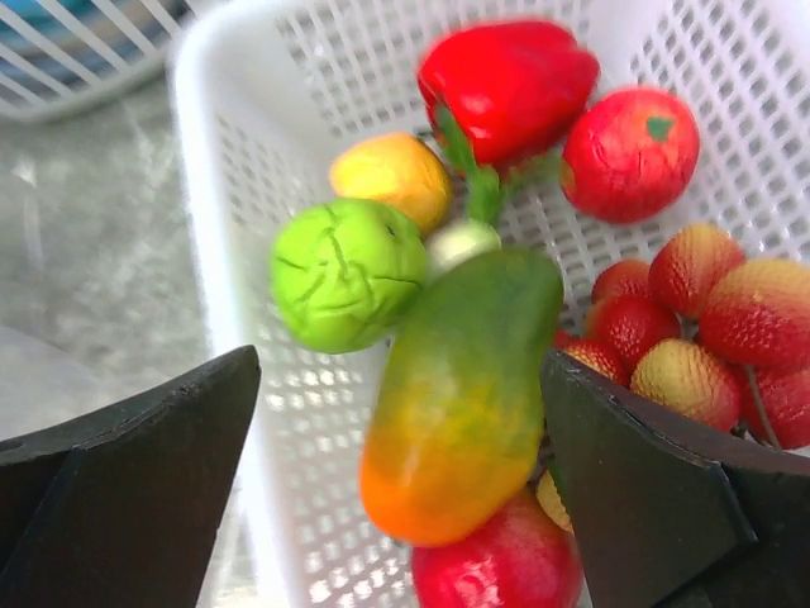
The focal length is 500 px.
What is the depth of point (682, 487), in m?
0.071
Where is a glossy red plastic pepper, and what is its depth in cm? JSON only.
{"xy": [515, 81], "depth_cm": 24.1}
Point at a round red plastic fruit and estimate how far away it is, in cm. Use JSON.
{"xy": [630, 151], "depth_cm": 22.8}
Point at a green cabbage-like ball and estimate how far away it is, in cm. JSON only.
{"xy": [349, 256], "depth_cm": 19.5}
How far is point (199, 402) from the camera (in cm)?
11.2
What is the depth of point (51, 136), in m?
0.365
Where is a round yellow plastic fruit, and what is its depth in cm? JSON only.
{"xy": [392, 170], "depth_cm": 24.7}
